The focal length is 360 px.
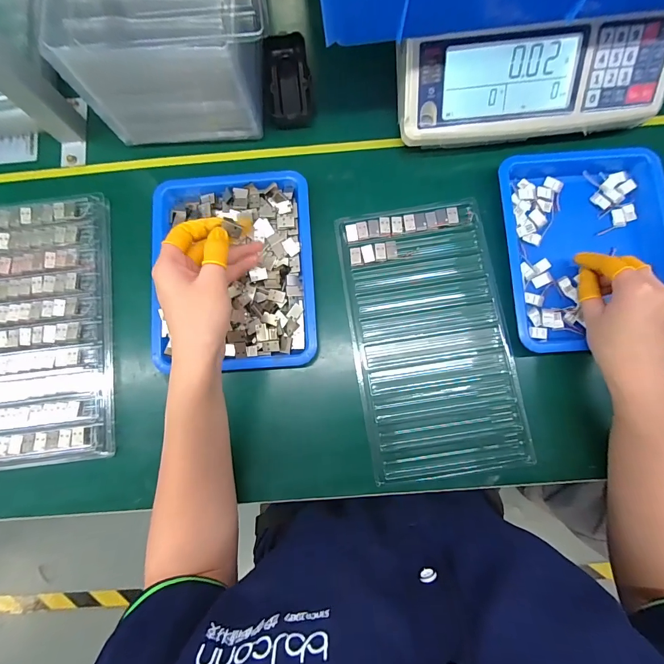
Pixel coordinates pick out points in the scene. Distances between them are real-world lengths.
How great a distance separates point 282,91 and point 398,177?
0.579 feet

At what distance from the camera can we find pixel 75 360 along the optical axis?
1.266 ft

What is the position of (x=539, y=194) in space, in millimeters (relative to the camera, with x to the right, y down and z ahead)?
(236, -157, 406)

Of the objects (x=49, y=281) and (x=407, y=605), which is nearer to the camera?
(x=407, y=605)

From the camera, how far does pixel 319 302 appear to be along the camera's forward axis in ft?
1.352

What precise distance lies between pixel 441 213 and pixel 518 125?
12.0cm

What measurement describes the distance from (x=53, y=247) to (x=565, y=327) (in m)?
0.576

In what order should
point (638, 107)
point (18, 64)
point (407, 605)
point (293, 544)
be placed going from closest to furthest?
point (407, 605)
point (293, 544)
point (18, 64)
point (638, 107)

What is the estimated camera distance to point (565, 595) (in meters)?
0.218

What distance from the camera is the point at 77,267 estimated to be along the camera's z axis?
404 mm

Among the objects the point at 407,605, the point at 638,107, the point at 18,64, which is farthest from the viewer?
the point at 638,107

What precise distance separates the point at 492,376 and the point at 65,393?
1.487 feet

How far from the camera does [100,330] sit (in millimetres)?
396

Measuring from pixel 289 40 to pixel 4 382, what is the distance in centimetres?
50.4

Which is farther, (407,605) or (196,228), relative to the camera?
(196,228)

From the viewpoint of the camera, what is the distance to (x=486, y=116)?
1.279 feet

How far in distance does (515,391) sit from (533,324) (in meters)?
0.076

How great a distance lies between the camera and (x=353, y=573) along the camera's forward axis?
0.766 feet

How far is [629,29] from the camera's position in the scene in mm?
351

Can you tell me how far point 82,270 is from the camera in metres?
0.405

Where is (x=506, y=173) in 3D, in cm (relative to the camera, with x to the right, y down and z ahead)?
(19.2, -17.4, 39.2)

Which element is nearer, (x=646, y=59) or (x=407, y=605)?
(x=407, y=605)

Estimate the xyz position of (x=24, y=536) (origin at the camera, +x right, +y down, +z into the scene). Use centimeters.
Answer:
(-107.9, 71.6, 125.0)
